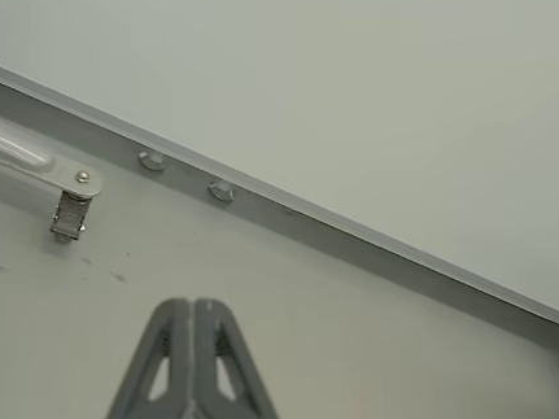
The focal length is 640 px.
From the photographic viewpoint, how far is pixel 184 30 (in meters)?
0.682

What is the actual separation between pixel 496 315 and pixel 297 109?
1.539ft

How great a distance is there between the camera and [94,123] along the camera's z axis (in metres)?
0.806

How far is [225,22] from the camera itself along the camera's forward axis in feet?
2.223

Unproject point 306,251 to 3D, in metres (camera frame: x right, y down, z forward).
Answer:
(0.036, 0.057, 0.878)

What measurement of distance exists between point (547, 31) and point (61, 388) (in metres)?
0.584

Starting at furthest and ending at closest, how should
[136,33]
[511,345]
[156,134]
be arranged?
1. [511,345]
2. [156,134]
3. [136,33]

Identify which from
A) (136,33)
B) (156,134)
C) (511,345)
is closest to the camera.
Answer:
(136,33)

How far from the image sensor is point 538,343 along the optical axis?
980 millimetres

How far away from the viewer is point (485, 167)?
0.779m

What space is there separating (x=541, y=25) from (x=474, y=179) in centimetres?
18.2

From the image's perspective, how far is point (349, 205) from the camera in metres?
0.816

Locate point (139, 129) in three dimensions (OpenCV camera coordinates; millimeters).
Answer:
(-167, -97, 756)

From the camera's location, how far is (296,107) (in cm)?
73.4

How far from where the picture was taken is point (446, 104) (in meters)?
0.731

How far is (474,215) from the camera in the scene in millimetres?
821

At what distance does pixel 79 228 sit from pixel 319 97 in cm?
29.9

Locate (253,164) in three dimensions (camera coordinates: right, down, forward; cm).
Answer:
(-3.2, -5.5, 78.2)

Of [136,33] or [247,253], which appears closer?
[136,33]

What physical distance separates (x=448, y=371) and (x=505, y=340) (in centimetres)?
15.2

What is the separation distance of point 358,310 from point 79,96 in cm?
44.0

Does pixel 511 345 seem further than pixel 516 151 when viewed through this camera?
Yes
